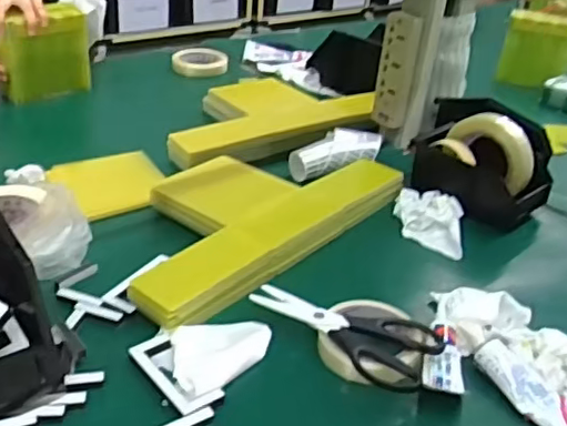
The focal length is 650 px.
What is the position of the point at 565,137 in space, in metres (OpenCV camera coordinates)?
(0.523, -0.142, 1.217)

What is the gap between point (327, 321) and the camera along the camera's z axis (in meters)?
0.637

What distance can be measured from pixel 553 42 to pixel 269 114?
0.701 m

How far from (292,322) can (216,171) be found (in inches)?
10.14

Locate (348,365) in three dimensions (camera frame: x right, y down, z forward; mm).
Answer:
(60, 140, 605)

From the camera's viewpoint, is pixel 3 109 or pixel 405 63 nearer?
pixel 405 63

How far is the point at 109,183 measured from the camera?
867mm

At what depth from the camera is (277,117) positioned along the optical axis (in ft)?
3.317

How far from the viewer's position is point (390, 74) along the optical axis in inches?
38.65

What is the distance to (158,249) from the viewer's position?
758 millimetres

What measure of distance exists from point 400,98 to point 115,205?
45.8cm

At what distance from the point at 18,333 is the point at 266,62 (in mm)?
934

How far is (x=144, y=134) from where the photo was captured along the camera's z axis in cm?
124.9

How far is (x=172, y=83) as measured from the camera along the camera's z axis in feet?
4.248

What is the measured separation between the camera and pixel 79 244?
2.393ft

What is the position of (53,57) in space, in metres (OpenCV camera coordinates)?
(-0.391, -0.265, 1.091)

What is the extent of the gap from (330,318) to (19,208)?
398mm

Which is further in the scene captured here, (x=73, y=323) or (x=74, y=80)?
(x=74, y=80)

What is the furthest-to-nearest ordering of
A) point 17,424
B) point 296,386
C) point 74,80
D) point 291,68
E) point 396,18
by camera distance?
point 291,68 > point 74,80 > point 396,18 > point 296,386 > point 17,424

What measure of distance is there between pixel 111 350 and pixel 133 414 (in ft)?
0.272

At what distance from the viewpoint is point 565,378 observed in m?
0.609

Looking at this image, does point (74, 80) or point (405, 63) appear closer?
point (405, 63)

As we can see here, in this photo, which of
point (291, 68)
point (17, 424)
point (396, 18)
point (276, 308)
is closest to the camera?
point (17, 424)
